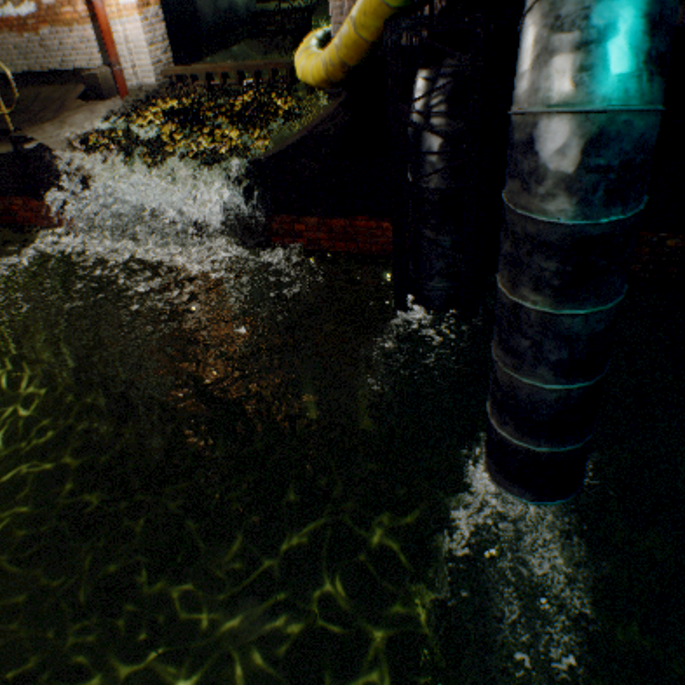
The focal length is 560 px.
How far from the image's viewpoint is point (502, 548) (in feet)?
14.2

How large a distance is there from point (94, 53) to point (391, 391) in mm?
7354

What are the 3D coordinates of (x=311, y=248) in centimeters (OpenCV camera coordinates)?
(-42, -121, 691)

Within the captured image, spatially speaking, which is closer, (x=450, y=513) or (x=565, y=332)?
(x=565, y=332)

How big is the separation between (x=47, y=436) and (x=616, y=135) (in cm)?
1020

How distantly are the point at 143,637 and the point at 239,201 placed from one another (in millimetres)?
5529

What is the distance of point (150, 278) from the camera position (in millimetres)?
8395

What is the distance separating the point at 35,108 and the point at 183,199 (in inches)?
163

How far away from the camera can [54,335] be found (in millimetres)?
9983

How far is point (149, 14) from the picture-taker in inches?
326

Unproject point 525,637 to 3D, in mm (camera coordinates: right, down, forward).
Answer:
(1443, 2346, 4906)

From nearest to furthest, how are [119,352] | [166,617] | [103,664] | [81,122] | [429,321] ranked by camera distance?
[429,321] → [103,664] → [166,617] → [81,122] → [119,352]

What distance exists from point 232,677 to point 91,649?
1.75m

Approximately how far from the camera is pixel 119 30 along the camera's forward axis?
321 inches

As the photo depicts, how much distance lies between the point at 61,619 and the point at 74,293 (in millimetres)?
4864

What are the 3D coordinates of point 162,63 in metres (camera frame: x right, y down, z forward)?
(-3.04, -4.73, 8.79)

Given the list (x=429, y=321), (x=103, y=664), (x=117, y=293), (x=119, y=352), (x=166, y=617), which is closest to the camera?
(x=429, y=321)

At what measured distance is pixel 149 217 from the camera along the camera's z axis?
7728 millimetres

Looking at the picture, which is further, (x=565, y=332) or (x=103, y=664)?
(x=103, y=664)

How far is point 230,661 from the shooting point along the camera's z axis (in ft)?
22.6

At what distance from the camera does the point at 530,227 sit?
2760mm

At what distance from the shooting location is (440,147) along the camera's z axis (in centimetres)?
464

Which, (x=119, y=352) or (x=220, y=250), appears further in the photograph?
(x=119, y=352)
